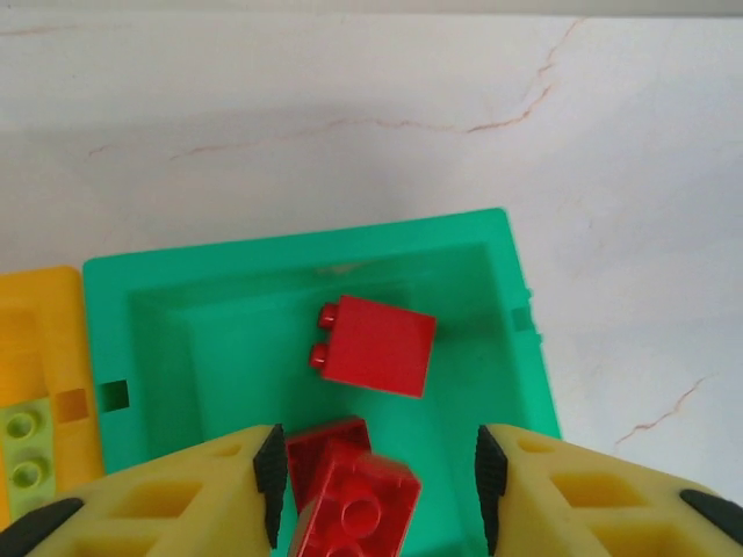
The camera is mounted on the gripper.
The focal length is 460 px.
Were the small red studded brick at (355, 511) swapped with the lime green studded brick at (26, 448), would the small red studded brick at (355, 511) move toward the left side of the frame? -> yes
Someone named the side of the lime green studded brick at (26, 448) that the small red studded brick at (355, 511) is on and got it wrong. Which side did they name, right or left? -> left
